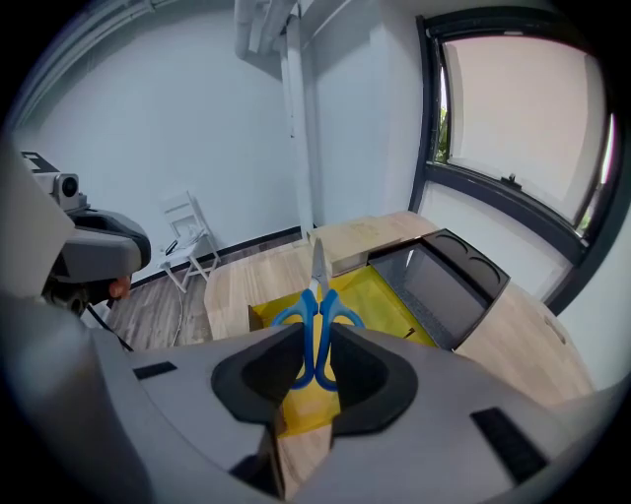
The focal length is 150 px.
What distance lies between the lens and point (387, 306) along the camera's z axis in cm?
25.9

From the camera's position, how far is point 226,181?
1.234 meters

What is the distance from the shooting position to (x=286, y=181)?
1482 mm

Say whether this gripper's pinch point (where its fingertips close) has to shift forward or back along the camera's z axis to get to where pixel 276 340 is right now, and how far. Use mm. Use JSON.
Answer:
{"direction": "back", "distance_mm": 30}

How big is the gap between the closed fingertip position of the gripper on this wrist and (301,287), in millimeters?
218

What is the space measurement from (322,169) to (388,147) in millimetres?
757

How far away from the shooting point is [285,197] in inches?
62.13

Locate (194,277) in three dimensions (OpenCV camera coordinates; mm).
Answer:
(-1338, 284, 1355)

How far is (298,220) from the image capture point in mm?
1802

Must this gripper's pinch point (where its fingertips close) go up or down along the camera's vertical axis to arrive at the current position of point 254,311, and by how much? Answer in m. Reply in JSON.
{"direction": "down", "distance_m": 0.053}

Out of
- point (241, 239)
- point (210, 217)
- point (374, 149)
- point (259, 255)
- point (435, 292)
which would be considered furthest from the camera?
point (241, 239)

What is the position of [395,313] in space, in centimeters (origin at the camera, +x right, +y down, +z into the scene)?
(14.5, 11.5, 24.5)

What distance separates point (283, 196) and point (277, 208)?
0.489 feet

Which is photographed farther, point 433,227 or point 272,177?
point 272,177

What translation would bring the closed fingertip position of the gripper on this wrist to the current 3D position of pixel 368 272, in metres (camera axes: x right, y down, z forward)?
(0.111, -0.010, 0.187)

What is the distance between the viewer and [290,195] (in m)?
1.588

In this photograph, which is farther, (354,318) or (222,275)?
(222,275)

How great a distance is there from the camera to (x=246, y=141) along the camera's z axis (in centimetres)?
111.2

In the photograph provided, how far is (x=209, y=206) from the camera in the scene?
127.9cm

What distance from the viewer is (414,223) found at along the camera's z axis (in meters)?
0.497

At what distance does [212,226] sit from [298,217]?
98.1cm

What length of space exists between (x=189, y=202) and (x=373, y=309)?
166.4 cm

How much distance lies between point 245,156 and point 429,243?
1555 millimetres

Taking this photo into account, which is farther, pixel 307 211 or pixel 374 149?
pixel 307 211

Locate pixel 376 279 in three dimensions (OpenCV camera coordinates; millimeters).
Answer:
(119, 56, 287)

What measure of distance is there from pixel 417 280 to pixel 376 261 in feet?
0.275

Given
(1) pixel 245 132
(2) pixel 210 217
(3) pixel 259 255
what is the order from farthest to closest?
1. (2) pixel 210 217
2. (1) pixel 245 132
3. (3) pixel 259 255
